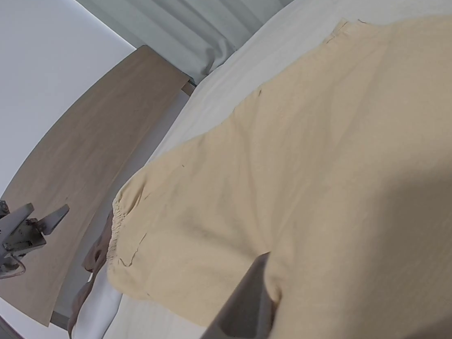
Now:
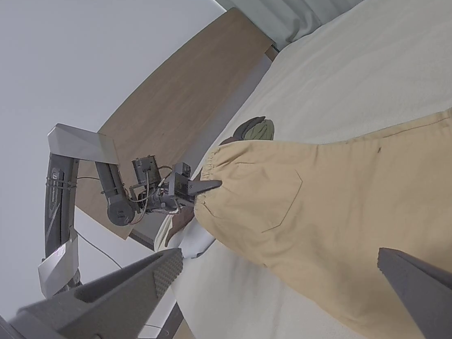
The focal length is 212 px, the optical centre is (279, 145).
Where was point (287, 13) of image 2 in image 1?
[199, 44]
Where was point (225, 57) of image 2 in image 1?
[134, 100]
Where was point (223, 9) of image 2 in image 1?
[134, 48]
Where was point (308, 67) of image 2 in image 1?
[212, 94]
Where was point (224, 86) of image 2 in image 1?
[135, 133]
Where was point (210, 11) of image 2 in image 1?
[121, 53]
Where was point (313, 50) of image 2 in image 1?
[222, 76]
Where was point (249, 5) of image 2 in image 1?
[158, 39]
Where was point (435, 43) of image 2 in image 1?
[343, 16]
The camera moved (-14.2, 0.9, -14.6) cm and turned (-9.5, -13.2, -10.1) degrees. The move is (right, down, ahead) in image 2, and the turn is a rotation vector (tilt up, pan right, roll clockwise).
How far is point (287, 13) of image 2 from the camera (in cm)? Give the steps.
In image 1: (199, 44)
Lens distortion: too large to triangulate
Estimated depth ≈ 121.8 cm
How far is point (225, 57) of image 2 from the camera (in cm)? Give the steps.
In image 1: (134, 100)
Lens distortion: too large to triangulate
Estimated depth ≈ 123.2 cm
